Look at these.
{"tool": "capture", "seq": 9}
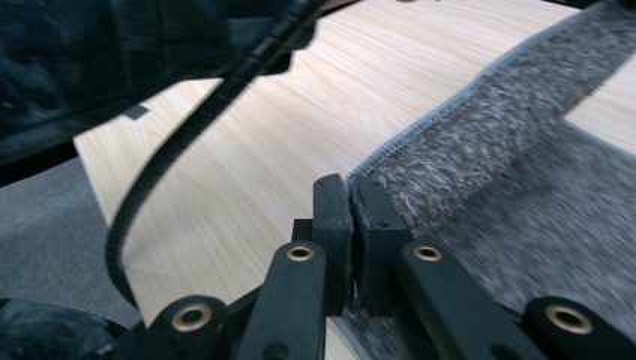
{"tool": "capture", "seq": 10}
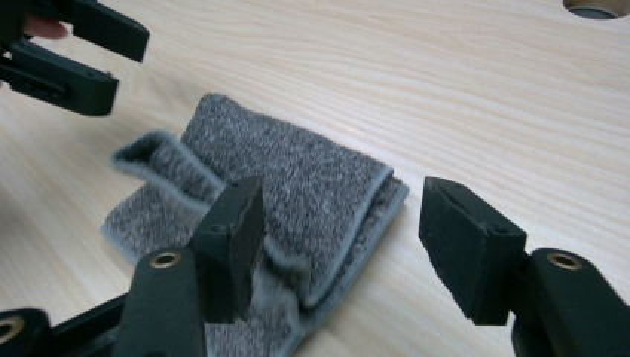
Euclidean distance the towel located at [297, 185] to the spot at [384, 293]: 7 cm
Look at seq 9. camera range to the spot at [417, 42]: 41 cm
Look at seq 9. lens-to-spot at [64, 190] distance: 133 cm
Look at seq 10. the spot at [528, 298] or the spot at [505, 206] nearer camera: The spot at [528, 298]
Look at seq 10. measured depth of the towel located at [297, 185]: 18 cm
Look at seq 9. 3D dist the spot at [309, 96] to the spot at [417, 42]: 16 cm
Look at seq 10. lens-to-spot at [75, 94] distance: 15 cm
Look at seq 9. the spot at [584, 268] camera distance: 20 cm
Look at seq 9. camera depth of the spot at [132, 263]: 25 cm
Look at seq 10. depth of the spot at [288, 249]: 17 cm
